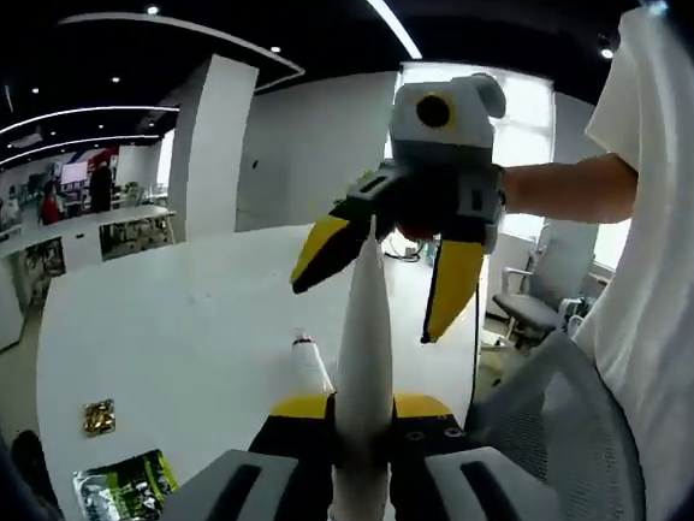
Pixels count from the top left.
Say the depth of the surface at (190,321). A rough figure will do. -> 44 cm.
I want to know how far the surface at (413,76) is from the camera. A rough figure will do. -> 230 cm.
Less than 20 cm from the camera: is that where the surface at (283,368) is? Reply YES or NO. -> NO.
Need depth of the surface at (221,223) from the camera. A rough figure will do. -> 273 cm.
